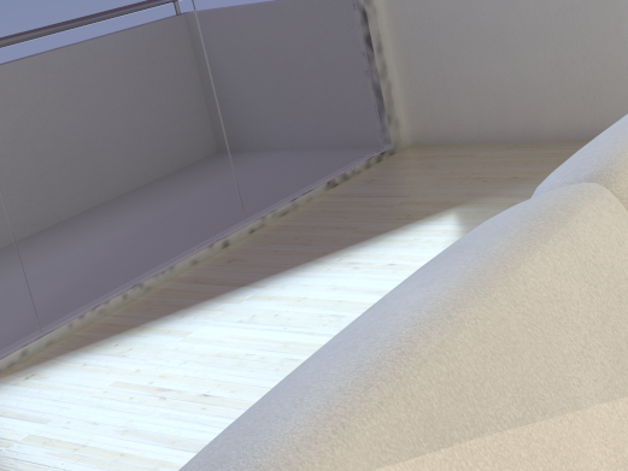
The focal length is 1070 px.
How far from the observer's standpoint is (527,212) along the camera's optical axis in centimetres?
102

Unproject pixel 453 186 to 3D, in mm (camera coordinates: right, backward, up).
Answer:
(561, -4260, 197)

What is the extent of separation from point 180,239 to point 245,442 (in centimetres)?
328

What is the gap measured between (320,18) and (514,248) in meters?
3.78

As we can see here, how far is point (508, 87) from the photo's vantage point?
4.63 m

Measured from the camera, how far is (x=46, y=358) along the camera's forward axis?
135 inches

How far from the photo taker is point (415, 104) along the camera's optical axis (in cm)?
497

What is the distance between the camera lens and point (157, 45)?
388 cm

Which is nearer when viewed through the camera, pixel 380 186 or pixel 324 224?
pixel 324 224

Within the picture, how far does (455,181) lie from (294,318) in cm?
131

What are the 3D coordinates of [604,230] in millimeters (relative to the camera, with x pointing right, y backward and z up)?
(281, -1017, 4)

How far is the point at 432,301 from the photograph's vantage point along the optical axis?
2.84 feet

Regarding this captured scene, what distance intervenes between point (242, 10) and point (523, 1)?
1.19 m

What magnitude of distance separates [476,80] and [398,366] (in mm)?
4059

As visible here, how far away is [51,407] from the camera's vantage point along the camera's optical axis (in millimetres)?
3058

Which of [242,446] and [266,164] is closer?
[242,446]

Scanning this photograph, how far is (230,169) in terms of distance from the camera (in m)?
4.19

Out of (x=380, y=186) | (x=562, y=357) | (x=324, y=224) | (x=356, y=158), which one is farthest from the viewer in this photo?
(x=356, y=158)

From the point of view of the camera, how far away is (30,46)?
3476 millimetres

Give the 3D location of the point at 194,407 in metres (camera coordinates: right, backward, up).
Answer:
(-0.30, -2.85, -0.44)

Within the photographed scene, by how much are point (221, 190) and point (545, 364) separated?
335 centimetres

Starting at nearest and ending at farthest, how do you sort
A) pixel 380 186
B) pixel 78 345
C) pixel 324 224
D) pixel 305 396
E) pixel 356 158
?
pixel 305 396, pixel 78 345, pixel 324 224, pixel 380 186, pixel 356 158

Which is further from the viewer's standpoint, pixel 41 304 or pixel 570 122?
pixel 570 122
